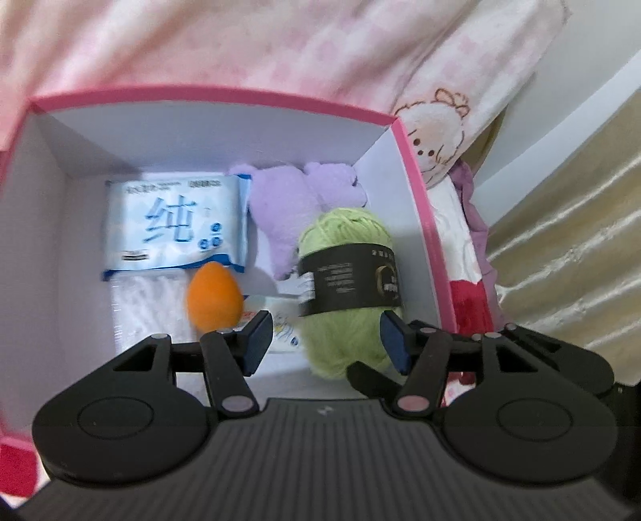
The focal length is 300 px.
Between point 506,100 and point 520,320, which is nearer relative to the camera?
point 506,100

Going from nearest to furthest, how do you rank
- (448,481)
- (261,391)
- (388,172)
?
(448,481)
(261,391)
(388,172)

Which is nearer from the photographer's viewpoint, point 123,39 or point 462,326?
point 123,39

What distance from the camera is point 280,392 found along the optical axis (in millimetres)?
217

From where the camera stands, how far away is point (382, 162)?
23.8 cm

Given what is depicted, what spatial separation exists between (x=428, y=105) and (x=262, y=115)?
152 millimetres

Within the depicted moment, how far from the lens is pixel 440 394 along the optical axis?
0.06 metres

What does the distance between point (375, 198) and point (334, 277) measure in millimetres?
96

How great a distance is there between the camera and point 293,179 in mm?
243

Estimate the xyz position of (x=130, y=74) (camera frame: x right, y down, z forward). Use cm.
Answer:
(-13.9, -12.5, 15.4)

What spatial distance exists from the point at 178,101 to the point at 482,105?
0.28 m

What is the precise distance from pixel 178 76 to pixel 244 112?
0.214 ft

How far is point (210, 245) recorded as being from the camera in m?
0.21

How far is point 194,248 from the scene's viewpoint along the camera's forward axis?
20.6 centimetres

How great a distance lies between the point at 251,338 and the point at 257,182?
160 millimetres

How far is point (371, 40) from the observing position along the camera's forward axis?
0.600ft

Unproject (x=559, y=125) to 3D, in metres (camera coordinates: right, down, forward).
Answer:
(0.624, -0.321, 0.552)

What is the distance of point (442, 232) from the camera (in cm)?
34.2

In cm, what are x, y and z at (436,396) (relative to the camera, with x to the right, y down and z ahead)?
(2.7, 3.6, 6.1)

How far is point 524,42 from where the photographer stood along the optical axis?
18.9 cm

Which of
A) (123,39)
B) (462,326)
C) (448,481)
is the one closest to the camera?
(448,481)

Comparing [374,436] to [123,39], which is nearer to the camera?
[374,436]

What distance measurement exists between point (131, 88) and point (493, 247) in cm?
66.7
